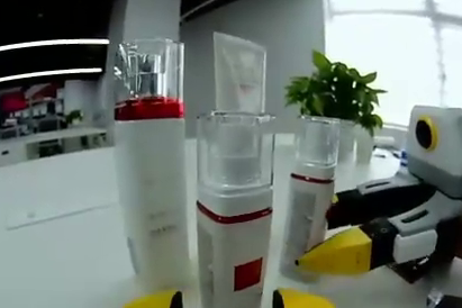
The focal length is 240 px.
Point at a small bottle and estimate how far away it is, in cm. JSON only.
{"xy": [236, 141], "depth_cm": 8.7}
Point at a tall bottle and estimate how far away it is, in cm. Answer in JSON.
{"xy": [148, 132], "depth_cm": 12.5}
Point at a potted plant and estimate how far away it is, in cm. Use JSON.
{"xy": [336, 92], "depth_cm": 69.8}
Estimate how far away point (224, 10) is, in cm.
275.6
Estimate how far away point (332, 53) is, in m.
1.940
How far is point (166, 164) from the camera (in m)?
0.135
